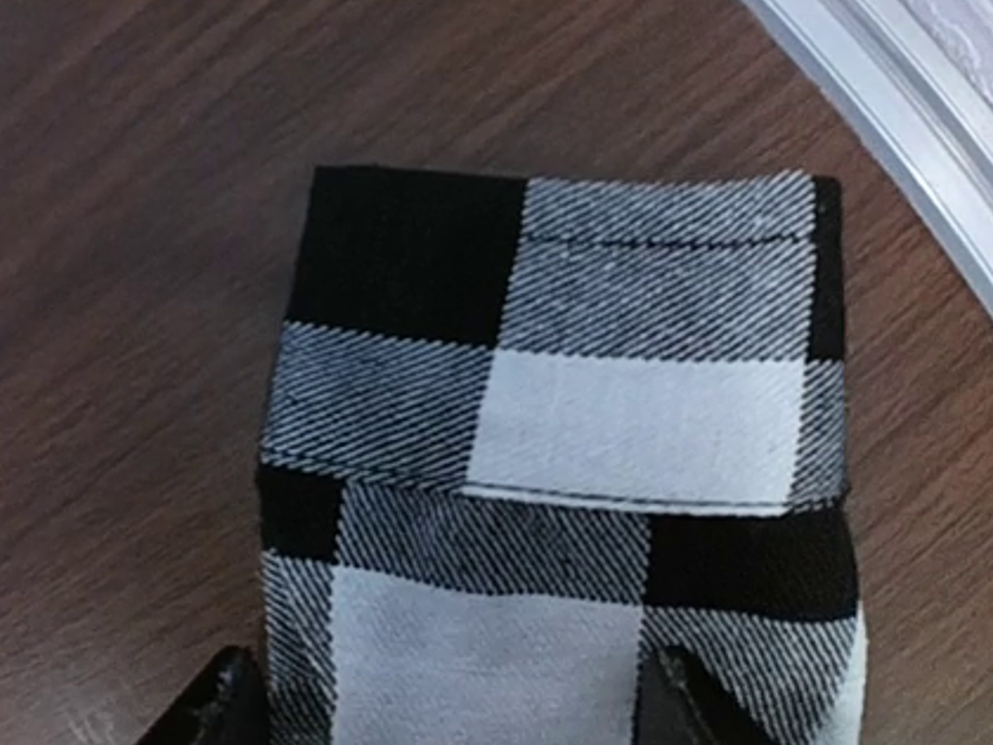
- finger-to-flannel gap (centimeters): 3.4
